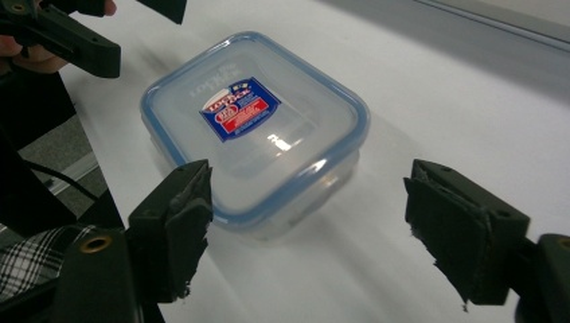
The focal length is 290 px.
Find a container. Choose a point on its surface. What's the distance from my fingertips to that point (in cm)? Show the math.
Where the fingertips would meet: pixel (307, 178), depth ~ 11.2 cm
Container: pixel (256, 128), depth ~ 14.7 cm
Forward = object depth - fingertip depth = 14.7 - 11.2 = 3.5 cm
Right of the fingertips ~ -2.3 cm
Down from the fingertips ~ -2.3 cm
Distance = sqrt(forward**2 + right**2 + down**2) = sqrt(3.5**2 + (-2.3)**2 + (-2.3)**2) = 4.8 cm
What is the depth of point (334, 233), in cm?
16.3
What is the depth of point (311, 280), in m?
0.15
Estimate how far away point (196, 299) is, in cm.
15.9
